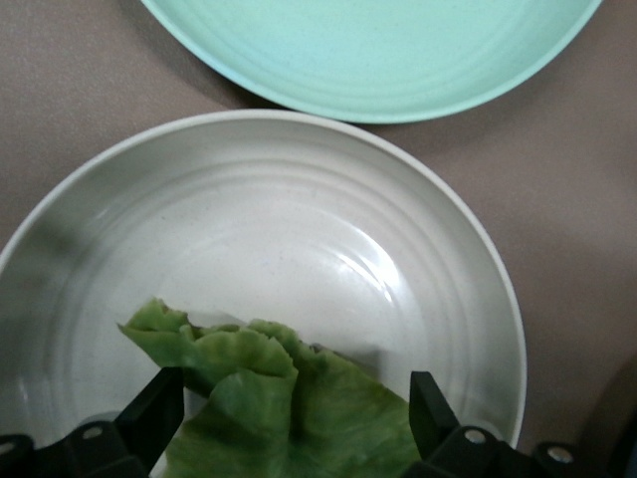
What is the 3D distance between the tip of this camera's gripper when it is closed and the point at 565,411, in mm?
125

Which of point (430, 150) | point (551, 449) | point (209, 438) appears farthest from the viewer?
point (430, 150)

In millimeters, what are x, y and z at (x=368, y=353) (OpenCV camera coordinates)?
(20, 45, 160)

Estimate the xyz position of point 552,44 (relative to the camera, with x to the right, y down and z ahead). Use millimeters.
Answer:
(82, -71, 136)

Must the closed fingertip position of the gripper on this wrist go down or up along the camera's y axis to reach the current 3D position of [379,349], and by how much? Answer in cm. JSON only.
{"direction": "up", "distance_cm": 1.8}

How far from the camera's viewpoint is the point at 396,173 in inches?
5.66

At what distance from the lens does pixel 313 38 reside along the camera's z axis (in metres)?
0.15

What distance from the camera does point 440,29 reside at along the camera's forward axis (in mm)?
154

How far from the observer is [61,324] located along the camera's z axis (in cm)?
14.2

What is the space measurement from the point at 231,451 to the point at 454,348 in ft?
0.32

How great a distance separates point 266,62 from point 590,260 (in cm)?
16.4

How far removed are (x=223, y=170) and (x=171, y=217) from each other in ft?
0.09

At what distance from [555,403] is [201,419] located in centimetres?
15.6

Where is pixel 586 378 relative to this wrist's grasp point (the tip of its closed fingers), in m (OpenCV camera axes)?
(0.133, 0.000, 0.012)

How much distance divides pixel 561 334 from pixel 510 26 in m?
0.13

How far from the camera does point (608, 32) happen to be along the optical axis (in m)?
0.17

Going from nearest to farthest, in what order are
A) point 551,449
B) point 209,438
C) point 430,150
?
point 551,449, point 209,438, point 430,150

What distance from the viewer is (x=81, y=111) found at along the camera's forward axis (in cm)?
14.8

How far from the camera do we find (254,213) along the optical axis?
0.15 m

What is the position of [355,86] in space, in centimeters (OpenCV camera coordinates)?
(1.3, -6.1, 14.8)

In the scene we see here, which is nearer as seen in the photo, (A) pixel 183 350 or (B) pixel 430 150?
(A) pixel 183 350

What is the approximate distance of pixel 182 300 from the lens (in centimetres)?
15.1

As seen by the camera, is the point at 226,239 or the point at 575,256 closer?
the point at 226,239

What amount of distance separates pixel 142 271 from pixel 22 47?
95 mm

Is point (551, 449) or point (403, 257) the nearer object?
point (551, 449)

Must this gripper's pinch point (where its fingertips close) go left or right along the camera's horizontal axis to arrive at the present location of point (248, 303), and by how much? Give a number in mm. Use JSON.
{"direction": "left", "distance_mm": 19}

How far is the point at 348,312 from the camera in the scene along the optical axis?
15.8 centimetres
